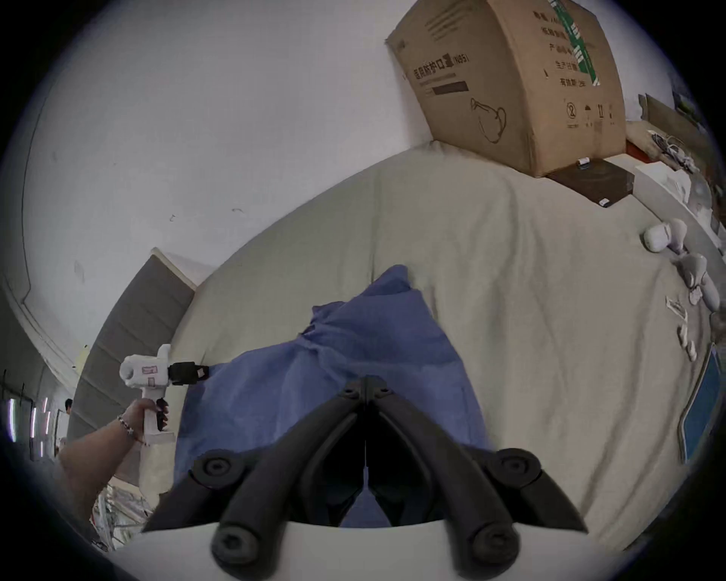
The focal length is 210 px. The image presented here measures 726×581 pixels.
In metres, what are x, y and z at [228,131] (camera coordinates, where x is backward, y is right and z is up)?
(-0.612, -0.557, 0.661)

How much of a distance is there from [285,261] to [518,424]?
1.933 feet

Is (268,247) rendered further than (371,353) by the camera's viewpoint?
Yes

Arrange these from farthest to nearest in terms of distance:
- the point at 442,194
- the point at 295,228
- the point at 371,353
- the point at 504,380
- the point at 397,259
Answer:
the point at 295,228, the point at 442,194, the point at 397,259, the point at 371,353, the point at 504,380

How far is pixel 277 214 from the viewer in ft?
3.017

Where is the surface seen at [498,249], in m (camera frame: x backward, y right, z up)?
(-0.265, 0.194, 0.059)

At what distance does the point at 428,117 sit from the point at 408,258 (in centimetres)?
75.9

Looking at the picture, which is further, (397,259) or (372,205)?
(372,205)

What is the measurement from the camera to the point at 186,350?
1.851ft

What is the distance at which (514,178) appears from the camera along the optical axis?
0.349 metres

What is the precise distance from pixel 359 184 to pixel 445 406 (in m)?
0.729

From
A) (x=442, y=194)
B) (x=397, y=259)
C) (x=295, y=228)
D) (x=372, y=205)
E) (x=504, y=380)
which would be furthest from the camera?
(x=295, y=228)

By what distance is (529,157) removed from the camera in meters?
0.311

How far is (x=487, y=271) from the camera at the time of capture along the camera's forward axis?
0.828 feet

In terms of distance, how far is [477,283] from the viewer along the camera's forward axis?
9.86 inches

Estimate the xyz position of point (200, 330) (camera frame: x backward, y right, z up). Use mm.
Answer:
(-599, -564, -136)

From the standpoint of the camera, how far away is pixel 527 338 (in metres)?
0.179

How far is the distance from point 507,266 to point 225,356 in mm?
567

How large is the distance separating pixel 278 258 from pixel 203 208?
25.82 inches

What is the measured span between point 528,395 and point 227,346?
1.842 feet

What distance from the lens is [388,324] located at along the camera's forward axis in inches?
9.92

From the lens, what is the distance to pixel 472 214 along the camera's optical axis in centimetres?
33.6

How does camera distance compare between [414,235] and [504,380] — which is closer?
[504,380]
